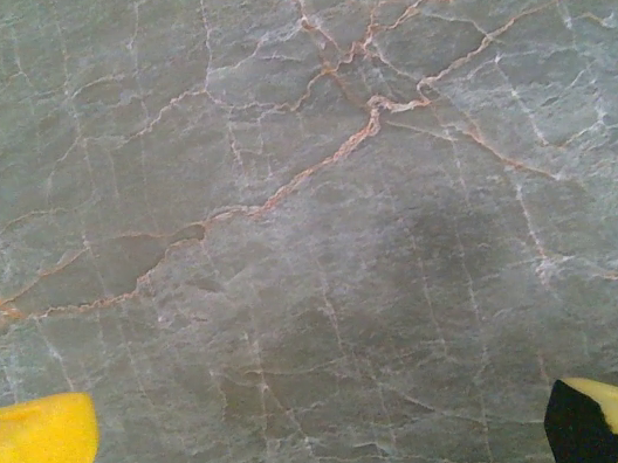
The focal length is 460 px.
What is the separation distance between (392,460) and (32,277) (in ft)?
0.373

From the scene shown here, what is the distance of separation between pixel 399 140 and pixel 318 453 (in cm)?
8.0

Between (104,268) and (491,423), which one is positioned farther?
(104,268)

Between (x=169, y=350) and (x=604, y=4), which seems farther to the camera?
(x=169, y=350)

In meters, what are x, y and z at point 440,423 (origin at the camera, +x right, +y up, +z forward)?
(0.031, -0.045, 0.107)

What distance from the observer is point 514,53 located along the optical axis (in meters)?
0.104

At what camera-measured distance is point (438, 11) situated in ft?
0.357

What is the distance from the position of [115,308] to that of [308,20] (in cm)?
9.3

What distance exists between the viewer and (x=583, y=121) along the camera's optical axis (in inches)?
3.96

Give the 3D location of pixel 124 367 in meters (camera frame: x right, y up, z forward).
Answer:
(-0.051, -0.038, 0.128)

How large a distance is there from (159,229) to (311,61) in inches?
2.37

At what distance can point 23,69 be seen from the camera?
139 millimetres

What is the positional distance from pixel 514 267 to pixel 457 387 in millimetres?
31

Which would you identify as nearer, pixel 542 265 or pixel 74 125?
pixel 542 265

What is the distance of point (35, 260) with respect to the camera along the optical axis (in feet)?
0.447

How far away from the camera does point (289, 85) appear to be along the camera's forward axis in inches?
4.63

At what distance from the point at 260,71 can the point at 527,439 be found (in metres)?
0.109

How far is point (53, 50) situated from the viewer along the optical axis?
0.136 m

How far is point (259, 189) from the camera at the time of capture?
11.9 cm

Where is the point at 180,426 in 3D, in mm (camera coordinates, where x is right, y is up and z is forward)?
(-34, -52, 124)

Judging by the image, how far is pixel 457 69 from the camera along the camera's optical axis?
0.107 meters
